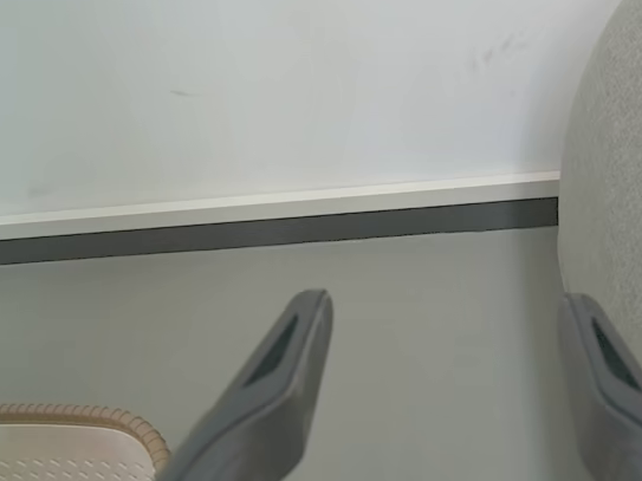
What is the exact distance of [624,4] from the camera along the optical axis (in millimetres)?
306

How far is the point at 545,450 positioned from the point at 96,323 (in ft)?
1.518

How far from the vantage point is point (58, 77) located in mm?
581

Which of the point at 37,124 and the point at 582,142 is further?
the point at 37,124

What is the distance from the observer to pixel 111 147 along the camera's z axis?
62.7cm

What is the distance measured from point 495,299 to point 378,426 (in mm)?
173

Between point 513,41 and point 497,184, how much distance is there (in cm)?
14.8

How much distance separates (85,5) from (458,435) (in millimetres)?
468

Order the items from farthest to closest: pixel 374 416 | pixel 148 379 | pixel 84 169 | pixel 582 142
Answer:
pixel 84 169 → pixel 148 379 → pixel 374 416 → pixel 582 142

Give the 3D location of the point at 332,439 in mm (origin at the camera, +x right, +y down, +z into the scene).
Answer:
(9, 167, 485)

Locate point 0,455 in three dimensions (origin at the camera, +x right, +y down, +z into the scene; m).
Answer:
(-0.204, 0.140, 0.412)

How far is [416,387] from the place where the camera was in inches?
19.74

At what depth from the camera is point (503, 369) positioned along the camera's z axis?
49.4cm

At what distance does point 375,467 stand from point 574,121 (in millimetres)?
306

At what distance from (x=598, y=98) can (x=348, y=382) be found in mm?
334

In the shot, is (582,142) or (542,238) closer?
(582,142)

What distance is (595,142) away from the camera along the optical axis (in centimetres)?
28.7

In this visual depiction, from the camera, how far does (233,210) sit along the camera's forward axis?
0.645 metres

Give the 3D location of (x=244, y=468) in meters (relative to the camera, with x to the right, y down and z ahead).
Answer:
(-0.010, 0.030, 0.078)

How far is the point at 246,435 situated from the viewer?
0.080 m

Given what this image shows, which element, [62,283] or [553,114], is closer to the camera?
[553,114]

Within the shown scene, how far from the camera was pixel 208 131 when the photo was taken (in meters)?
0.596

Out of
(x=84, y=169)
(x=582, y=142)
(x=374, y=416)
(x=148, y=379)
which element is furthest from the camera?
(x=84, y=169)
